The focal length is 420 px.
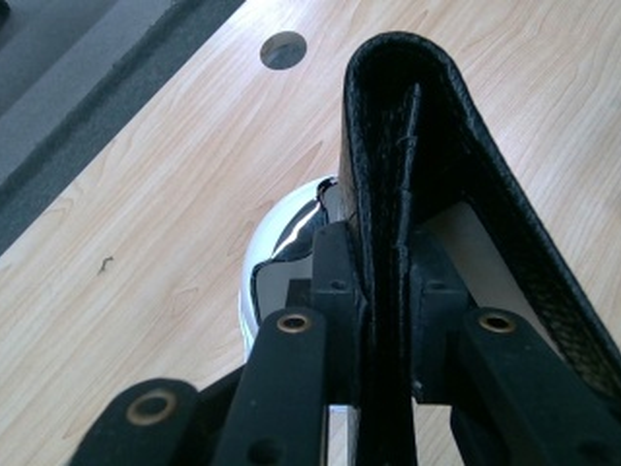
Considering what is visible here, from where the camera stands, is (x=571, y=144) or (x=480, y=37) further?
(x=480, y=37)

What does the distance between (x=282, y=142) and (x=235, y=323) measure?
0.17 metres

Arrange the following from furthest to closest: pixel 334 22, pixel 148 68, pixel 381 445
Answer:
pixel 148 68, pixel 334 22, pixel 381 445

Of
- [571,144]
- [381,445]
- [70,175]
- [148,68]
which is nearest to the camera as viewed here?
[381,445]

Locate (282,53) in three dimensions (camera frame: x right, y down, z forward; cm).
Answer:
(-2.9, -18.4, 43.4)

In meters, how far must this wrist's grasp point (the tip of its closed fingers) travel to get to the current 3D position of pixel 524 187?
0.28

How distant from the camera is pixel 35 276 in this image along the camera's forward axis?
0.40m

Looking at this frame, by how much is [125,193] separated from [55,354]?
0.15 metres

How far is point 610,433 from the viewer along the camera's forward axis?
49 mm

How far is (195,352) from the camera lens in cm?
34.4

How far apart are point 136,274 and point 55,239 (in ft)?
0.33

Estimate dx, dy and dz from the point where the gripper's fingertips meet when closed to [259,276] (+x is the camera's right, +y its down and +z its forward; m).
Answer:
(-0.043, 0.017, 0.125)

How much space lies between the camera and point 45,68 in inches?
53.03

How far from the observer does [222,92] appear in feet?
1.41

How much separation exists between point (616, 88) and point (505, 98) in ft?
0.29

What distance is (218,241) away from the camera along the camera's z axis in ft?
1.23

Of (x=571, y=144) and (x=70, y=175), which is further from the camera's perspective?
(x=70, y=175)

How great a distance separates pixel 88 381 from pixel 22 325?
0.09m

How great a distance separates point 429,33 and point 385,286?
0.39 m

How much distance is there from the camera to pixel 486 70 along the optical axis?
37.6cm

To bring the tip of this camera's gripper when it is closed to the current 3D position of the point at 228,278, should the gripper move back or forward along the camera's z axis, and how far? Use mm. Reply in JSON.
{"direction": "forward", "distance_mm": 247}

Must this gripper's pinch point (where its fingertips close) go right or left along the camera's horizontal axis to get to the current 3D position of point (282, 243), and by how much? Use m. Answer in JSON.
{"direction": "left", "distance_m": 0.030}

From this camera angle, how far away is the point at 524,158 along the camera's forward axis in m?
0.34

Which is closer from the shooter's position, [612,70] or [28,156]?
[612,70]

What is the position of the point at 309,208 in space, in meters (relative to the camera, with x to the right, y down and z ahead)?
(0.000, -0.014, 0.236)

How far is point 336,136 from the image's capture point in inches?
15.14

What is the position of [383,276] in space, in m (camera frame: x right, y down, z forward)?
(0.016, 0.009, 0.090)
